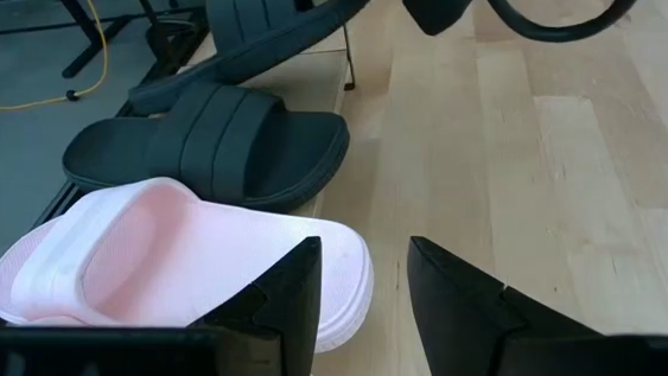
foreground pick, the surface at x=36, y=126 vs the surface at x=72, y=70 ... surface at x=36, y=126
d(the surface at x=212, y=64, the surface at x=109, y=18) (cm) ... 348
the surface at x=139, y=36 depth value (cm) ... 277
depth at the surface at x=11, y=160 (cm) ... 206
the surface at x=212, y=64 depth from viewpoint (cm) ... 30
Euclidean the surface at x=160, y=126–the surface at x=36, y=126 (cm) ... 259
